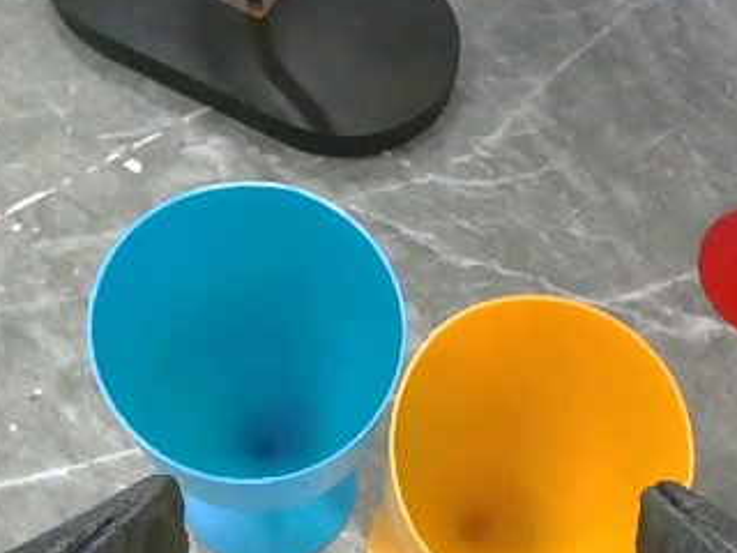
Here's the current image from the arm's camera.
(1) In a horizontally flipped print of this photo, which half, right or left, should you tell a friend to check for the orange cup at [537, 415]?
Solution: left
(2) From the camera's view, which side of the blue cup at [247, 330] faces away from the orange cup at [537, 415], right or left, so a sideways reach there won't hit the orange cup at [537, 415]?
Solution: left
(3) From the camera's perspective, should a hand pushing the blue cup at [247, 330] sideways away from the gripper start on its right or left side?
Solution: right
